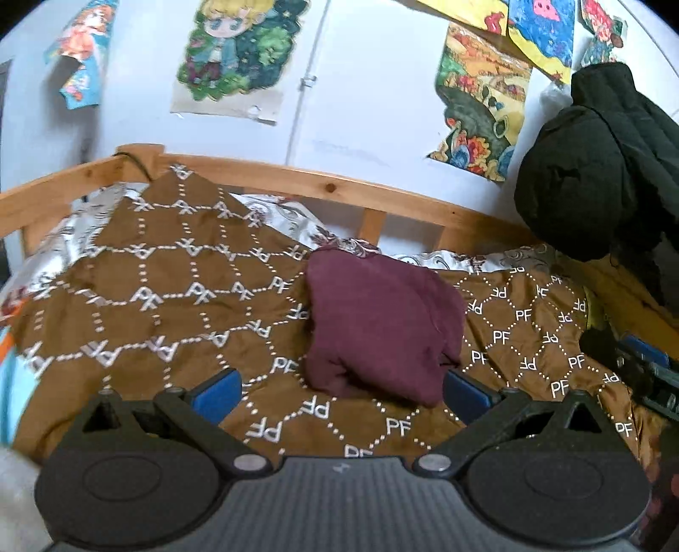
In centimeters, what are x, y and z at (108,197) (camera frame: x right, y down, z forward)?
(-37.0, -15.5, 38.2)

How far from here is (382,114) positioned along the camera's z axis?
0.597 metres

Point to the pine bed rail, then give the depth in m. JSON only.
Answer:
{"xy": [297, 181], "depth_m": 0.586}

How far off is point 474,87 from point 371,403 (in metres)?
0.697

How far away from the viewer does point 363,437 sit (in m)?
0.316

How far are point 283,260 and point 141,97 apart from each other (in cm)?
50.9

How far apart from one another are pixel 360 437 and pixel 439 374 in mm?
120

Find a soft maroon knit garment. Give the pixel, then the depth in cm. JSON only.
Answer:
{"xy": [382, 327], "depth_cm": 38.1}

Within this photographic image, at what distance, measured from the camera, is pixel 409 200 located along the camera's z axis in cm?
63.0

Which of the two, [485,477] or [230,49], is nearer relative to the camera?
[485,477]

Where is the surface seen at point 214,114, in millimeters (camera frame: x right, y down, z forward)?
(-265, -376, 542)

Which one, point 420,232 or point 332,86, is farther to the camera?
point 420,232

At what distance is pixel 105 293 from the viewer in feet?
0.868

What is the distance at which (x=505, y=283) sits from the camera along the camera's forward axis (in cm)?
55.1

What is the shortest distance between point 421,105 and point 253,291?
0.532 meters

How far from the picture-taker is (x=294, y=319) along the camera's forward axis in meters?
0.434

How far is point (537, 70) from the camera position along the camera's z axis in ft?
1.772

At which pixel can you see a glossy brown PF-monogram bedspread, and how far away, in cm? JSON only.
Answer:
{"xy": [170, 297], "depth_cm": 32.3}

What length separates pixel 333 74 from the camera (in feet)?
1.779
